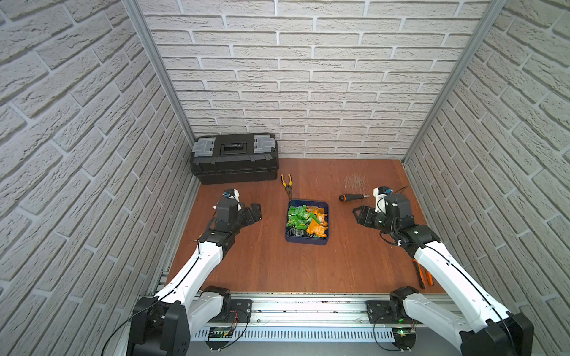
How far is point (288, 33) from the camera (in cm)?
78.1
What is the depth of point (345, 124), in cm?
109.6
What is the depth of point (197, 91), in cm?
96.2
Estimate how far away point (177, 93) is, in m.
0.960
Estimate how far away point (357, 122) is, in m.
1.090
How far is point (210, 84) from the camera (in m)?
0.935
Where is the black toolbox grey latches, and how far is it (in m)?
(237, 158), 0.996 m
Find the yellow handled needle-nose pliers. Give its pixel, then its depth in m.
(288, 187), 1.092 m
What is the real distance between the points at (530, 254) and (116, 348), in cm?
128.3
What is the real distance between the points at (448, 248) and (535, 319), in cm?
34.8
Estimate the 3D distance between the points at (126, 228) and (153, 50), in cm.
65.4
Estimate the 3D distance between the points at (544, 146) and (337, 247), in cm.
69.4
